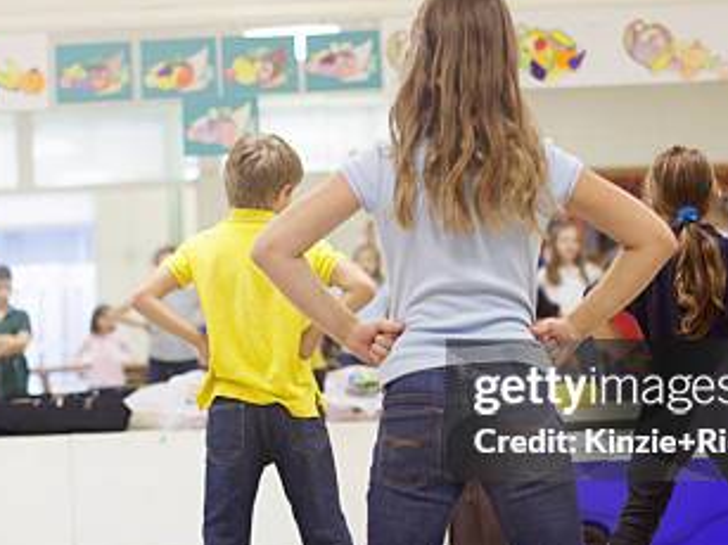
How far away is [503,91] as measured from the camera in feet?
8.64

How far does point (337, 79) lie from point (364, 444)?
2064mm

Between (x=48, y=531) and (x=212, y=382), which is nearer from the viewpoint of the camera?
(x=212, y=382)

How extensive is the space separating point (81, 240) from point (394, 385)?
7828 mm

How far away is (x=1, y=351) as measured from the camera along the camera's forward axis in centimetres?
792

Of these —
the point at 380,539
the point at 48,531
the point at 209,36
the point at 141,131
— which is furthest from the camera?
the point at 141,131

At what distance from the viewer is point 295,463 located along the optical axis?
3944mm

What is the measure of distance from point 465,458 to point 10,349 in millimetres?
5792

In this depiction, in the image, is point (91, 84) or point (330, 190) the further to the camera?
point (91, 84)

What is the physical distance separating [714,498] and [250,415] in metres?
2.78

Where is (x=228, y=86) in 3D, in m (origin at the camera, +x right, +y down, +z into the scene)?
(-0.68, -0.94, 7.67)

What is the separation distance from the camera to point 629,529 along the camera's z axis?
168 inches

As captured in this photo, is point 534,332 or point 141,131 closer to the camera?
point 534,332

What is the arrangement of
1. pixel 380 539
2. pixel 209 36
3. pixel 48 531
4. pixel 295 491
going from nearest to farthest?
1. pixel 380 539
2. pixel 295 491
3. pixel 48 531
4. pixel 209 36

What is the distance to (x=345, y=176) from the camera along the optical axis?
2639 millimetres

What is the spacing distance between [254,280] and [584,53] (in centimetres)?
409

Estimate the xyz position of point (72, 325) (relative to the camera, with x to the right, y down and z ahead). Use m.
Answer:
(-1.96, 0.36, 10.25)

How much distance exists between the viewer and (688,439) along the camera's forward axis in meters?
4.26

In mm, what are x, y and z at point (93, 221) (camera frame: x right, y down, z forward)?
(-1801, -340, 10147)

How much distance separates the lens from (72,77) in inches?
303

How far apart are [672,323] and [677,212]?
35 centimetres

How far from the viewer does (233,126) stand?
25.0 ft

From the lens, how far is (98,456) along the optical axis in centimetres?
653
